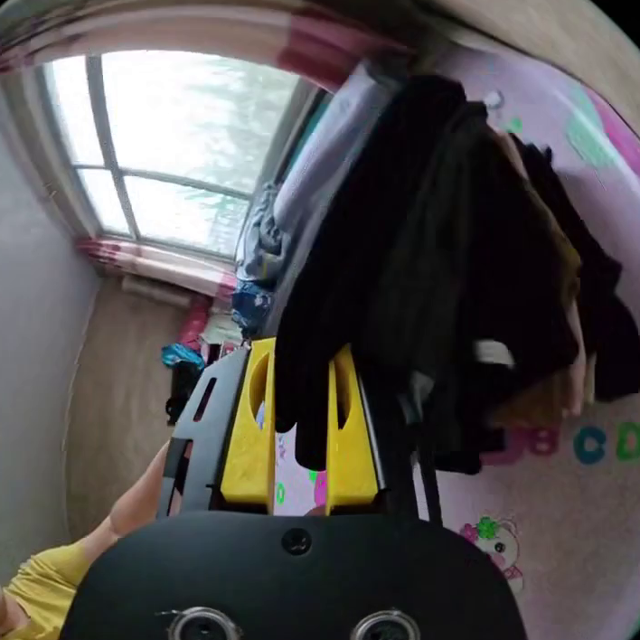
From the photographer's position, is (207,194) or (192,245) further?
(192,245)

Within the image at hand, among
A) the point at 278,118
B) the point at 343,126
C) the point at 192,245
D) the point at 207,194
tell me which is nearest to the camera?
the point at 343,126

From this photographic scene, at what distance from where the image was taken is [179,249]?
2.755 m

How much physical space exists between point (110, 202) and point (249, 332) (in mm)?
2078

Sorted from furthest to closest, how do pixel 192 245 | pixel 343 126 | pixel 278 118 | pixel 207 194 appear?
pixel 192 245
pixel 207 194
pixel 278 118
pixel 343 126

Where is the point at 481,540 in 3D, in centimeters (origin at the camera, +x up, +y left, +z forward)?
(-26.0, -21.2, 20.2)

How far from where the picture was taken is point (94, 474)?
2.302 meters

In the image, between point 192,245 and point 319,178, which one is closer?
point 319,178

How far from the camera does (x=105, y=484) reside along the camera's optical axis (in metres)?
2.324

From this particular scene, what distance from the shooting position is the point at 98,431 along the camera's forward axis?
252.1cm

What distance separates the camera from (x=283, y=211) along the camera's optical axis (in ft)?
4.332

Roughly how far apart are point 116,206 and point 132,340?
1940 millimetres

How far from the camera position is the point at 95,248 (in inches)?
86.99

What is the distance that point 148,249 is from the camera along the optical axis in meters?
2.467

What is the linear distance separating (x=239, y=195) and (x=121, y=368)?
114.79 inches

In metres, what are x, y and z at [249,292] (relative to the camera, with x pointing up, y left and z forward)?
(0.180, 0.445, 1.557)

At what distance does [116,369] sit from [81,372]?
0.613m

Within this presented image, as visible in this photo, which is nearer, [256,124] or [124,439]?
[256,124]

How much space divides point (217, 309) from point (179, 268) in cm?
74.2

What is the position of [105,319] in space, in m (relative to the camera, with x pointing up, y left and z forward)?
(0.087, 3.185, 2.939)

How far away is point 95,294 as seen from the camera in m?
2.889

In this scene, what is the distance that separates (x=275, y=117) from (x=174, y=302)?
9.280ft

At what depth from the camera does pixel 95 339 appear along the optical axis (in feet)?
9.242
